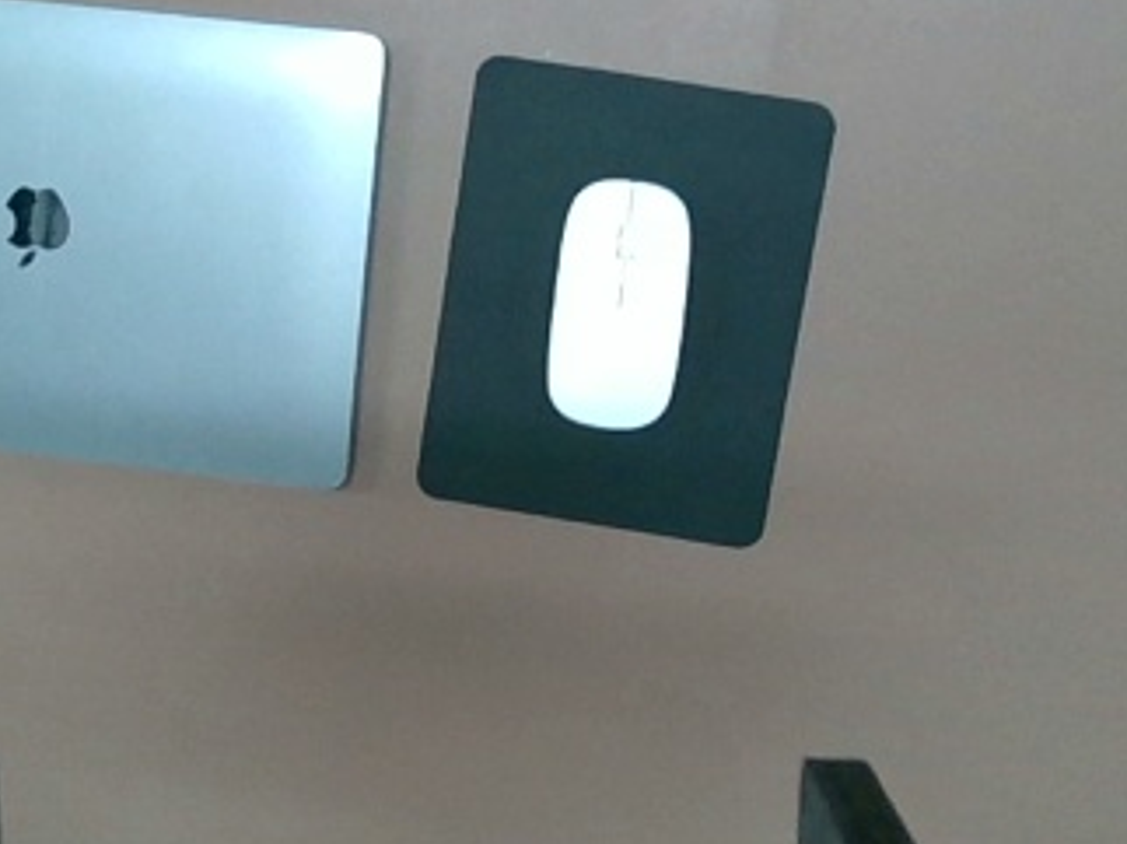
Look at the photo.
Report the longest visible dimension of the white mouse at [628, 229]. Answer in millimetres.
115

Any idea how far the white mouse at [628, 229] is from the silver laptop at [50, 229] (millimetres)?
266

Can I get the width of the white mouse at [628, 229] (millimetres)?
61

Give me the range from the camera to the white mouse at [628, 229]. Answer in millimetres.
619

